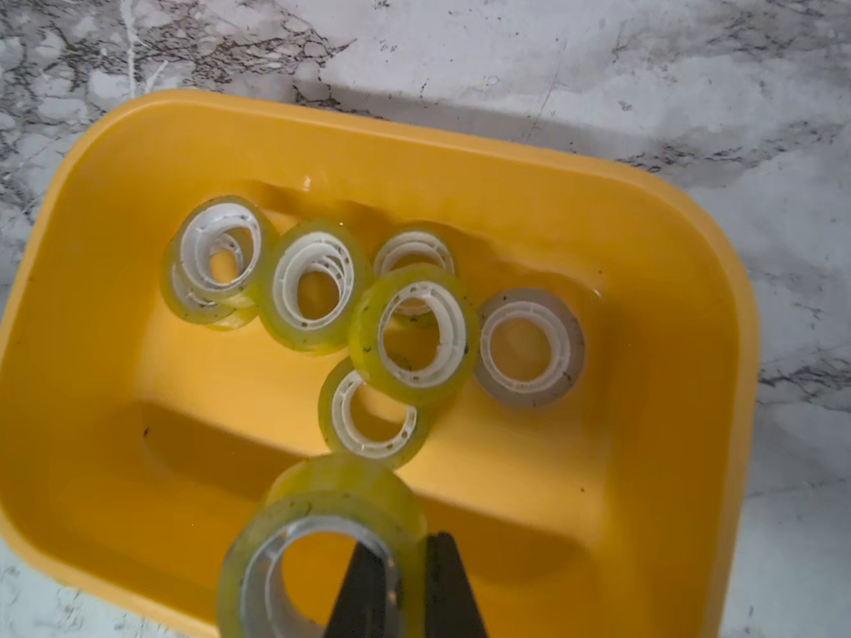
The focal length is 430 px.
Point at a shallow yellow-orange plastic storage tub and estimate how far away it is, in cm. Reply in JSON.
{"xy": [144, 419], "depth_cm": 20.9}
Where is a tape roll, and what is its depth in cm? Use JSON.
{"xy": [534, 305], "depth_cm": 17.7}
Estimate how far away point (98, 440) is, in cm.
18.9
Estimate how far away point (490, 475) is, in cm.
18.7
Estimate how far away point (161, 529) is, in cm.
17.1
